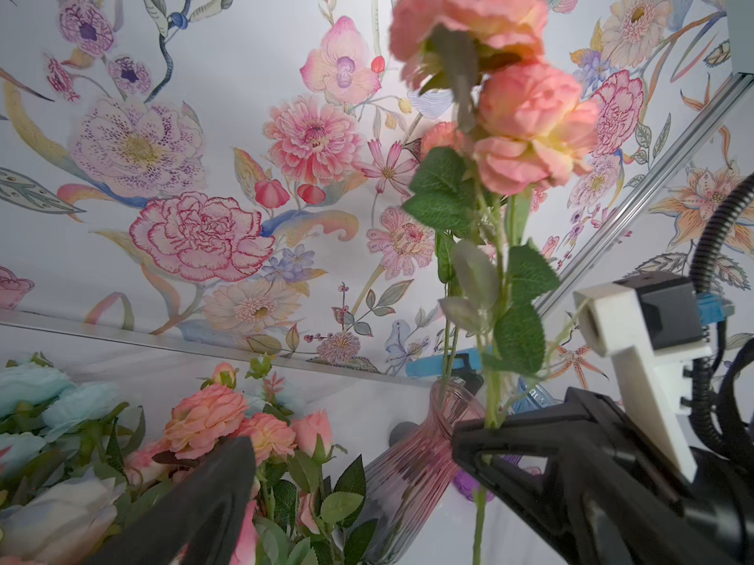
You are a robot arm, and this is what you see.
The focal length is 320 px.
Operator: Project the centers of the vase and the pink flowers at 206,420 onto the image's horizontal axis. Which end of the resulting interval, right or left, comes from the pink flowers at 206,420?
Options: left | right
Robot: left
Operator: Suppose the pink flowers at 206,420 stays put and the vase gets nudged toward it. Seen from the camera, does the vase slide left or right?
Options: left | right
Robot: left
